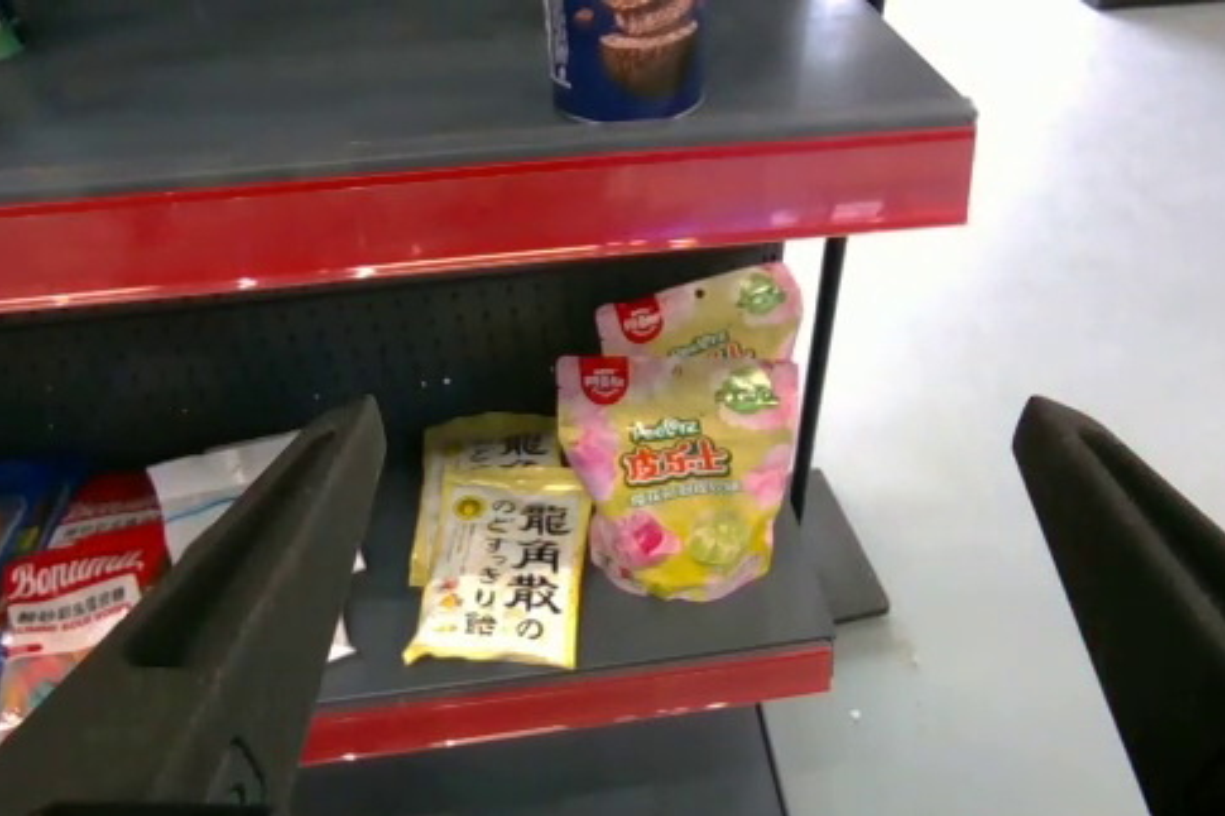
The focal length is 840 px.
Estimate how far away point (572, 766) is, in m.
1.02
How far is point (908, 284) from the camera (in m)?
1.79
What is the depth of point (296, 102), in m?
0.38
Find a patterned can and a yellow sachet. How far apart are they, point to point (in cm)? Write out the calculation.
Patterned can: at (625, 41), depth ≈ 32.2 cm
Yellow sachet: at (513, 514), depth ≈ 72.4 cm
Difference across the image ≈ 23.2 cm
Depth difference = 72.4 - 32.2 = 40.2 cm
Total distance = sqrt(difference across the image^2 + depth difference^2) = sqrt(23.2^2 + 40.2^2) = 46.4 cm
